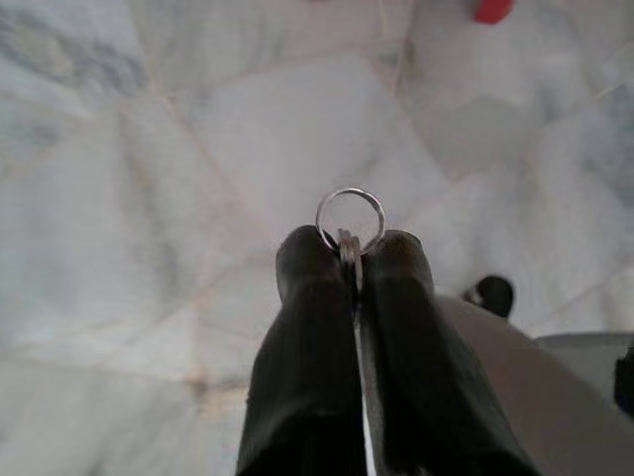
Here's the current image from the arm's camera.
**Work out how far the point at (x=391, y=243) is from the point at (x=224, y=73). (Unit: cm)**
It's about 58.2 cm.

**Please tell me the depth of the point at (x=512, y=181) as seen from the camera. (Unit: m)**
Its depth is about 0.639 m.

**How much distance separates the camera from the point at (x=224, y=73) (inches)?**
It's roughly 23.3 in from the lens.

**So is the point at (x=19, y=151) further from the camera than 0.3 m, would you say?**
Yes.

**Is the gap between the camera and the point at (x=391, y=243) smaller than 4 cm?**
No.

